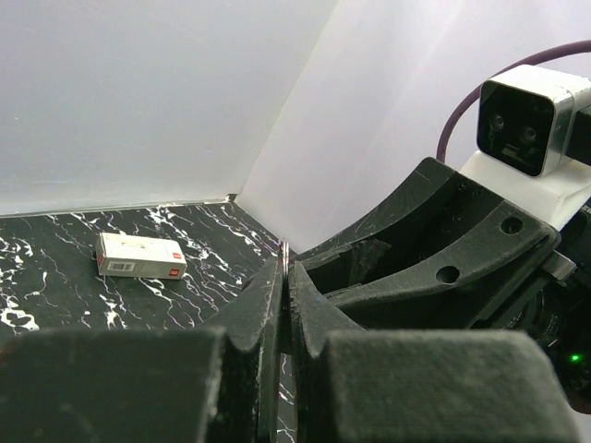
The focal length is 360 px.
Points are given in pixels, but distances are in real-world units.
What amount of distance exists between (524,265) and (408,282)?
0.048 meters

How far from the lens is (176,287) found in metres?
0.520

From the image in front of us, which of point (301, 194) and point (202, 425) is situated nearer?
point (202, 425)

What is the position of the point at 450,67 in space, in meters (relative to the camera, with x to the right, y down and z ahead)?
(0.306, -0.296, 0.680)

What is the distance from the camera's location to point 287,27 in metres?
0.733

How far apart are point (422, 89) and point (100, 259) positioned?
0.642 m

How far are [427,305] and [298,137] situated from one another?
0.737 meters

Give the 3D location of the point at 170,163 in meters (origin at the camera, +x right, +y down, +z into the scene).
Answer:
(-0.230, -0.117, 0.702)

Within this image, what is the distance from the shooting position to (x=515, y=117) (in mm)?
167

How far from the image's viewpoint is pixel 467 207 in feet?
0.575

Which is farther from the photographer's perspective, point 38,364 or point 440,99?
point 440,99

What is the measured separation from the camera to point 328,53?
801mm

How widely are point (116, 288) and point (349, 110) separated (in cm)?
58.1

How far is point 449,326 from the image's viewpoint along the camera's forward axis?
0.156 metres

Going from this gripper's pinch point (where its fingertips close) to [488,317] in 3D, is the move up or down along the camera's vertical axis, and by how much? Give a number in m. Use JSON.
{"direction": "down", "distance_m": 0.021}

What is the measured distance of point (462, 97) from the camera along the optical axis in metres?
0.674

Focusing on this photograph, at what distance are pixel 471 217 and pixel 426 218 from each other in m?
0.020

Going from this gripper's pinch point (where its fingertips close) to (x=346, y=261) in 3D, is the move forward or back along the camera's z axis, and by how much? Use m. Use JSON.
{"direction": "forward", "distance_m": 0.021}

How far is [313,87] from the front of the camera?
2.706 feet

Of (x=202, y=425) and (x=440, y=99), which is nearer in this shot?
(x=202, y=425)

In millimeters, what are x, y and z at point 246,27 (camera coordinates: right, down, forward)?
(-78, -359, 656)

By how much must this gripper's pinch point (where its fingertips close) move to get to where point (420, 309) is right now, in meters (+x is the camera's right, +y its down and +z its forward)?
(0.058, 0.018, 0.005)

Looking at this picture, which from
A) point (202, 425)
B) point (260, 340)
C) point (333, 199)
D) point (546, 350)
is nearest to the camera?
point (202, 425)

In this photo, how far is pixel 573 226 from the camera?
0.633ft

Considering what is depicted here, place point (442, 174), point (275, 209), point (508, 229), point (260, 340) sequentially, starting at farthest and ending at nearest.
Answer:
point (275, 209) → point (442, 174) → point (508, 229) → point (260, 340)

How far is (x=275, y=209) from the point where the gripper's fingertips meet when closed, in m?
0.748

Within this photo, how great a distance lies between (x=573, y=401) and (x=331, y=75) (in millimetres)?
730
